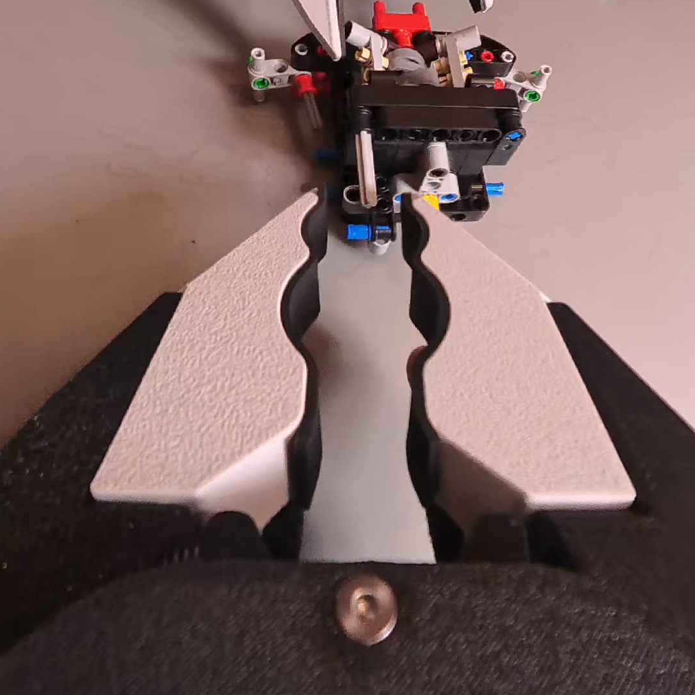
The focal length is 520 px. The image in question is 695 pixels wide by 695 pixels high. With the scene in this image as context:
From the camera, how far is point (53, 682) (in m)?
0.053

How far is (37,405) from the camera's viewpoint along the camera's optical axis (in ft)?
0.537

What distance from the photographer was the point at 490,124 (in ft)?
0.489

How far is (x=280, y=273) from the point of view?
100mm

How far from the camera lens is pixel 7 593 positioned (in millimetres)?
62

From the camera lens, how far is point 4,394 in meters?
0.163

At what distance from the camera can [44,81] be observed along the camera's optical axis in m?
0.189

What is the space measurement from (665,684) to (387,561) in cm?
11.8

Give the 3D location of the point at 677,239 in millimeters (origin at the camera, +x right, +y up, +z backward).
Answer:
(133, 45, -198)

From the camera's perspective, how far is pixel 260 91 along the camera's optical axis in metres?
0.189

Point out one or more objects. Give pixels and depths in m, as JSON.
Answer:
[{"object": "half-built Lego chassis", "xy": [420, 113], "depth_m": 0.148}]

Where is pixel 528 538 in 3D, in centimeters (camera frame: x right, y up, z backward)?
(2.2, -2.2, -6.9)

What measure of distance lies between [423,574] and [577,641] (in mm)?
15
